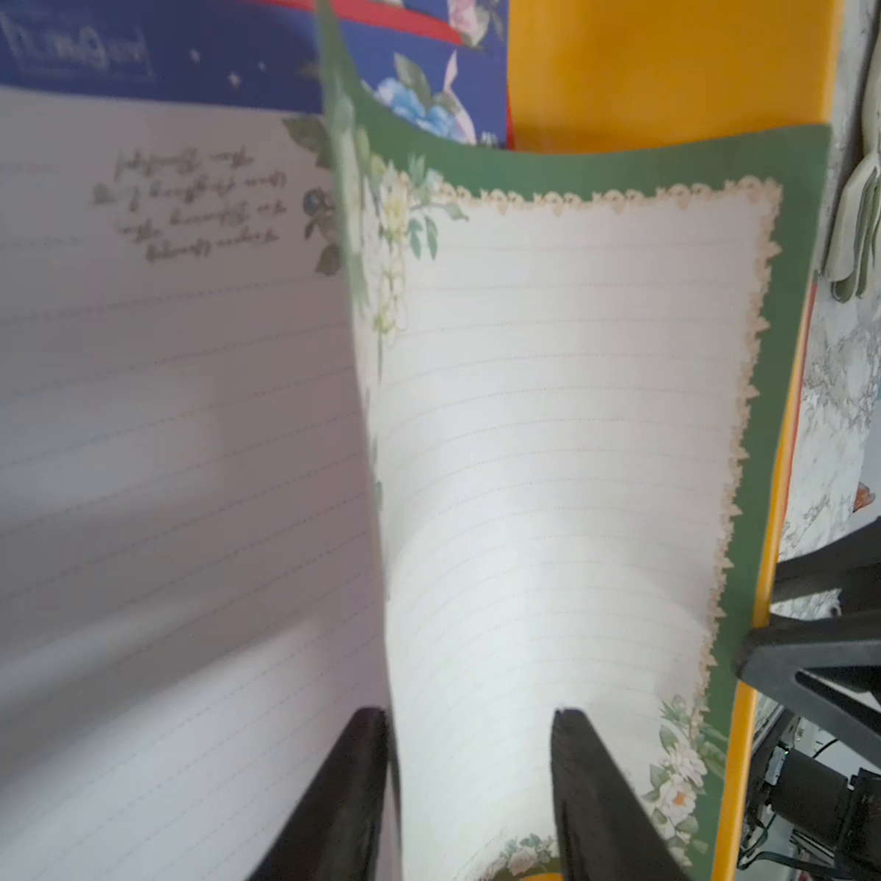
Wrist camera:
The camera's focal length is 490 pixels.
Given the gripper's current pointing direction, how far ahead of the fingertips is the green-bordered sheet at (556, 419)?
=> 4.9 centimeters
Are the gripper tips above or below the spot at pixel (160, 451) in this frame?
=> below
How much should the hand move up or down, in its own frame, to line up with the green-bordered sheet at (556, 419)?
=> 3.9 centimeters up
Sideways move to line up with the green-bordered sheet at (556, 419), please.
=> 2.2 centimeters right
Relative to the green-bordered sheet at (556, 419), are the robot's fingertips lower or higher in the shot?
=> lower
